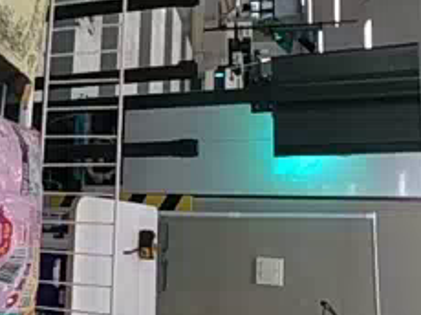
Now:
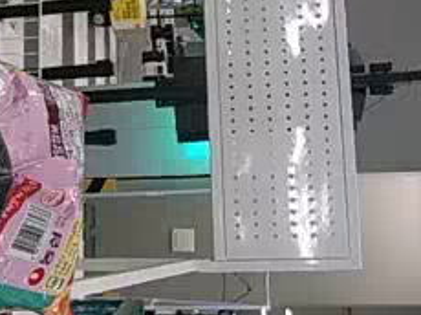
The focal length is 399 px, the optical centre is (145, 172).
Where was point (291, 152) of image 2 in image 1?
out of view
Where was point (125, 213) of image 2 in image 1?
[202, 236]
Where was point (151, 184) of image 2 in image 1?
[232, 204]
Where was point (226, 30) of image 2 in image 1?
out of view
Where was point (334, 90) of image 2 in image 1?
out of view
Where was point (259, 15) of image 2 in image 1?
out of view
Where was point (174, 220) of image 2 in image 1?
[259, 248]
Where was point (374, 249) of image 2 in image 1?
out of view
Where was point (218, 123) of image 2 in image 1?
out of view
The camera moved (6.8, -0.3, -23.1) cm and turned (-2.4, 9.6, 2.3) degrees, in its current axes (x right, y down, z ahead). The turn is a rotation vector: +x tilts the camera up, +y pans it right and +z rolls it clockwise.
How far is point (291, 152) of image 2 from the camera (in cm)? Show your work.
In image 1: out of view, so can't triangulate
Depth by eye: about 53.4 cm
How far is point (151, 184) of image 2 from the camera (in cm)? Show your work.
In image 1: (232, 204)
Lens distortion: small
Without the rotation = (232, 204) rotated by (2.4, -9.6, -2.3) degrees = (165, 185)
Disparity in x = 165 - 151 = 14 px
Pixels from centre = 165 - 145 = 20 px
Depth = (focal length * move right - pixels from centre * move ahead) / disparity = (399 * 6.8 - 20 * (-23.1)) / 14 = (2713.2 - (-462)) / 14 = 3175.2 / 14 = 226.8 cm
